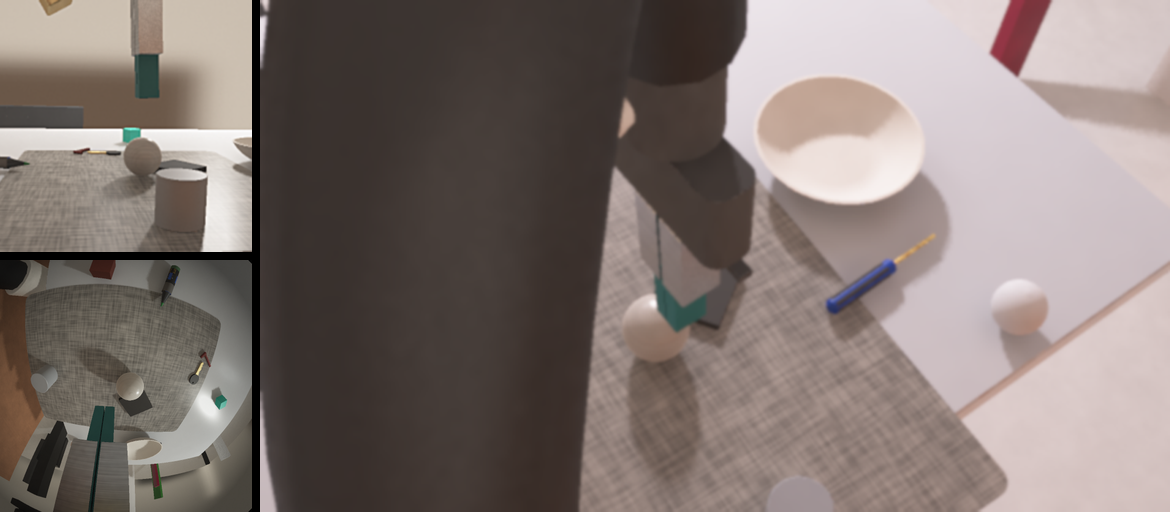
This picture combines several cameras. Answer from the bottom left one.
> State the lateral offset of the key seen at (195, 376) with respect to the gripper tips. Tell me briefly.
Probably 18.8cm right.
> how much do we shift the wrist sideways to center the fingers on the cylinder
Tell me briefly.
Looks like 11.8cm left.
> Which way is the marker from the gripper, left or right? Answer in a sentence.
I'd say right.
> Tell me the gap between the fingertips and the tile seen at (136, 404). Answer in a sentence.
That's about 12.6cm.
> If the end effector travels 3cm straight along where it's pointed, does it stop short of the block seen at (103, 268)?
yes
